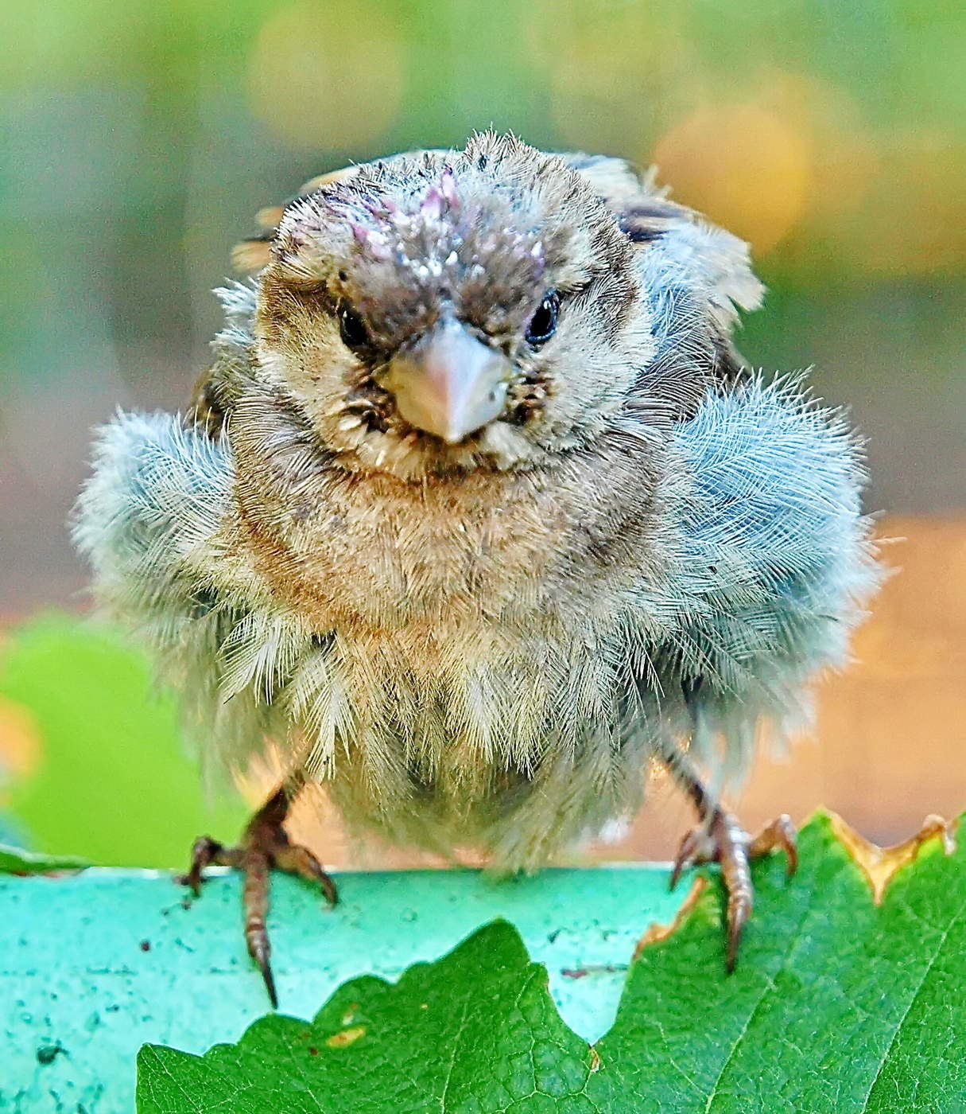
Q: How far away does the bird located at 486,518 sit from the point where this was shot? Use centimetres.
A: 22.1 centimetres
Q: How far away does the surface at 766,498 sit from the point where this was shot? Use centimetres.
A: 23.2 centimetres
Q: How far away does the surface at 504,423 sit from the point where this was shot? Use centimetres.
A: 21.6 centimetres
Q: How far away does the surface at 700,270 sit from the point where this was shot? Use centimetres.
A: 25.7 centimetres
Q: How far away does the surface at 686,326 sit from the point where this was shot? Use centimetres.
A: 24.5 centimetres
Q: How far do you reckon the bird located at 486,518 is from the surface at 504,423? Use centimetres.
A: 1.1 centimetres
